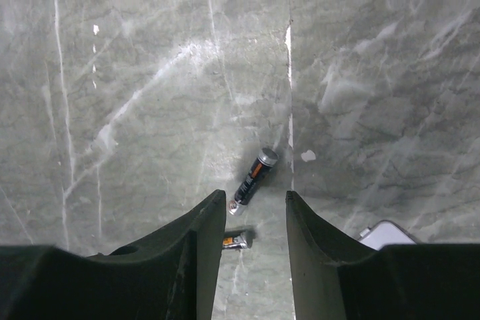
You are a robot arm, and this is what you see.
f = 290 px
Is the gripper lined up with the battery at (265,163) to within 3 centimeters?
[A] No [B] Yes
B
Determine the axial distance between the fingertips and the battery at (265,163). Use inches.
0.4 inches.
